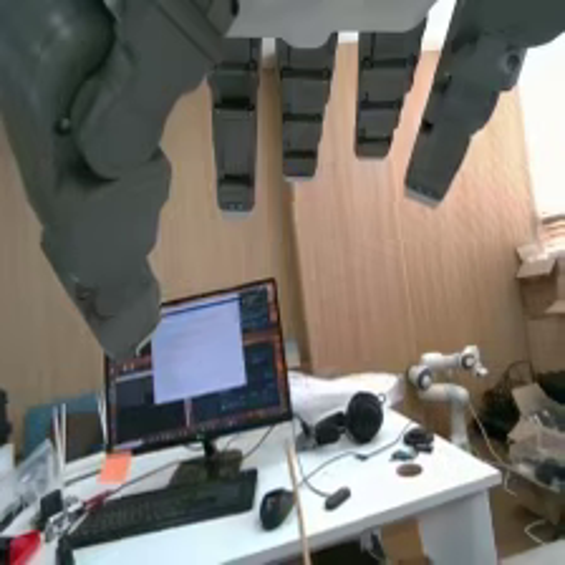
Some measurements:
What's the depth to the spot at pixel (369, 329), in metres? Return JSON.
Answer: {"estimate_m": 2.63}
What's the depth to the spot at pixel (137, 538), in metres? Return JSON.
Answer: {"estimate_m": 0.76}
What's the depth to the spot at pixel (160, 417), in metres? Return JSON.
Answer: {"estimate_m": 1.00}
What's the depth to the spot at pixel (71, 324), in metres? Return JSON.
Answer: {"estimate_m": 2.62}
What's the depth to the spot at pixel (54, 331), in metres? Return JSON.
Answer: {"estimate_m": 2.60}
What's the depth to the spot at pixel (205, 213), in metres? Return JSON.
Answer: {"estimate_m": 2.81}
Need depth of the spot at pixel (341, 430) from the camera. [metres] Return JSON.
Answer: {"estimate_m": 1.05}
